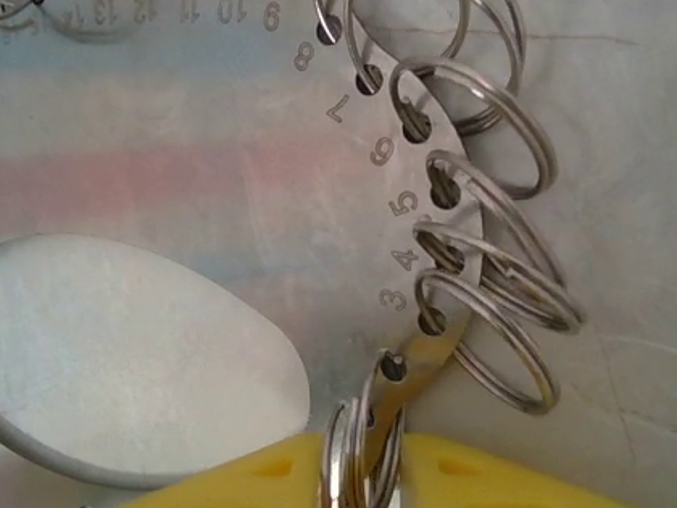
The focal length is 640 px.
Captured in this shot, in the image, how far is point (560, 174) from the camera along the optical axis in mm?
79

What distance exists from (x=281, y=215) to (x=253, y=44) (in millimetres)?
26

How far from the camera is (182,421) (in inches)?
4.71

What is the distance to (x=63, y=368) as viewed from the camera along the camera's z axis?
0.136 m

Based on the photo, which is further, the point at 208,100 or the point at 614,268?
the point at 208,100

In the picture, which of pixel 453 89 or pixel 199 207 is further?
pixel 199 207

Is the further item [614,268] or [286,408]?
[286,408]

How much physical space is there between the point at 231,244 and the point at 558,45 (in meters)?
0.059

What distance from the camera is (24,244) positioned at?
138mm

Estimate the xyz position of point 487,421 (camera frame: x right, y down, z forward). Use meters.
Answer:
(0.021, 0.023, 0.089)

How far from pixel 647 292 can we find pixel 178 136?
7.6 cm

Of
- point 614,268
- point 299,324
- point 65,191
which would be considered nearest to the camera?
point 614,268

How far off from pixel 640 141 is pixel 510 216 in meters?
0.018

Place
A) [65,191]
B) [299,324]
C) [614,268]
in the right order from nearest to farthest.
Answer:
1. [614,268]
2. [299,324]
3. [65,191]

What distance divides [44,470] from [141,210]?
69 millimetres

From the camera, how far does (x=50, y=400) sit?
140mm

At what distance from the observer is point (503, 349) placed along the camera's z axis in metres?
0.086

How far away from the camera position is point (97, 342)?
0.129 meters

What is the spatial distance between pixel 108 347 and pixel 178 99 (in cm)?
5.3

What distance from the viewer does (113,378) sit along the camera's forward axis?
128 mm

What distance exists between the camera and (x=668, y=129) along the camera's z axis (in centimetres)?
7.2

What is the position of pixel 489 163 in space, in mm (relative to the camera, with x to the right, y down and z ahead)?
(20, -12, 84)

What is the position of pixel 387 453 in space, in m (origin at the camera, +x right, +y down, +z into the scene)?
(0.007, 0.029, 0.093)
